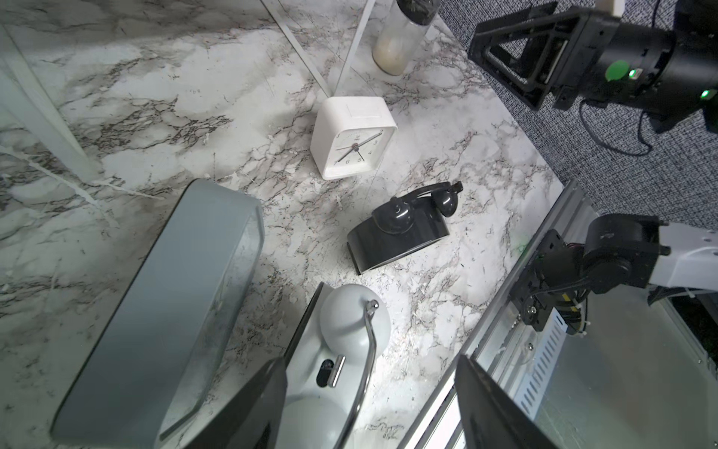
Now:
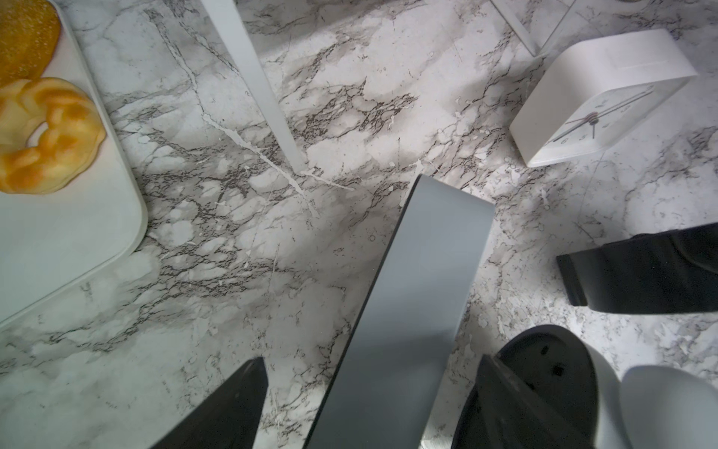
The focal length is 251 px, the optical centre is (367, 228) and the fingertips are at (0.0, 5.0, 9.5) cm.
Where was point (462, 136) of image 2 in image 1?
[275, 154]
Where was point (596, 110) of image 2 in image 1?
[356, 142]
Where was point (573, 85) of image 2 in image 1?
[329, 124]
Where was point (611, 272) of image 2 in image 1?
[360, 243]
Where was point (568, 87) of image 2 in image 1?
[328, 125]
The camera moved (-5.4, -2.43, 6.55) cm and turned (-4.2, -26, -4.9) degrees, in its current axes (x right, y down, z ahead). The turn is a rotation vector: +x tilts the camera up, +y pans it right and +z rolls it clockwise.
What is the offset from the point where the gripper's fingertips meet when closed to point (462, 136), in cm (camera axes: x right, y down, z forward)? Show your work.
In image 1: (275, 154)
Lens distortion: small
Without the rotation = (275, 154) rotated by (4.2, 26, 4.9) degrees = (399, 135)
Shift in x = 399 - 462 = -63 px
Pixels from centre = 399 - 367 = 32 px
Depth = (focal length × move right - pixels from centre × move ahead) / shift = (251 × (-5.4) - 32 × 6.55) / (-63) = (-1355.4 - 209.6) / (-63) = -1565 / (-63) = 24.8 cm
Right of the camera ≈ 9.5 cm
Down from the camera ≈ -8.6 cm
Offset = (right, down, depth) - fingertips = (9.5, -8.6, 24.8) - (0.0, 5.0, 9.5) = (9.5, -13.6, 15.3) cm
Is that point where the fingertips would close? no
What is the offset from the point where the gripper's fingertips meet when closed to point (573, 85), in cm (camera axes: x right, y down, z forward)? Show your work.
In image 1: (329, 124)
Lens distortion: small
Without the rotation = (329, 124) rotated by (4.2, 26, 4.9) degrees = (457, 98)
Shift in x = 457 - 573 = -116 px
Pixels from centre = 457 - 367 = 90 px
Depth = (focal length × move right - pixels from centre × move ahead) / shift = (251 × (-5.4) - 90 × 6.55) / (-116) = (-1355.4 - 589.5) / (-116) = -1944.9 / (-116) = 16.8 cm
Right of the camera ≈ 13.8 cm
Down from the camera ≈ -9.0 cm
Offset = (right, down, depth) - fingertips = (13.8, -9.0, 16.8) - (0.0, 5.0, 9.5) = (13.8, -14.0, 7.3) cm
Is that point where the fingertips would close? no
